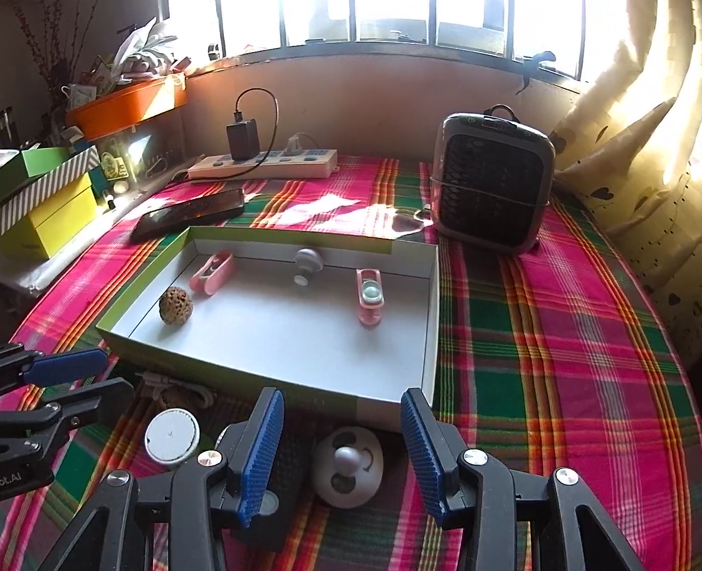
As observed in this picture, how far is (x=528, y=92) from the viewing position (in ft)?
1.367

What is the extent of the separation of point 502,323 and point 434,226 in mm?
134

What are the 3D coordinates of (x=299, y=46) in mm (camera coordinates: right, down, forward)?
(-90, -452, 474)

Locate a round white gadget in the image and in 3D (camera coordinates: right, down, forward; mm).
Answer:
(348, 467), at (-1, 86, 134)

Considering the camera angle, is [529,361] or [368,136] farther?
[368,136]

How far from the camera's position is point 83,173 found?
35.9cm

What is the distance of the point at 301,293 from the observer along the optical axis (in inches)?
10.15

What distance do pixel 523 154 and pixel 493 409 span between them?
0.211m

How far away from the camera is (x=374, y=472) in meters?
0.134

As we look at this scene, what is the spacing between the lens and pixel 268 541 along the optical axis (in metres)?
0.105

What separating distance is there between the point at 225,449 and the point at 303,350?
13.8 centimetres

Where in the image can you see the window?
(393, 2)

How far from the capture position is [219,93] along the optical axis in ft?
1.803

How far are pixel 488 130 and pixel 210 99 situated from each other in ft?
1.927

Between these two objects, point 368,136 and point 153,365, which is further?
point 368,136

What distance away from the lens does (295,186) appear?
43.7 centimetres

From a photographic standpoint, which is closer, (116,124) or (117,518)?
(117,518)

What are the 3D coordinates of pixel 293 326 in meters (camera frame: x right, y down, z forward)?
(-0.042, 0.030, 0.232)

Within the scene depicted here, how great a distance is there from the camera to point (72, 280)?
0.968 feet
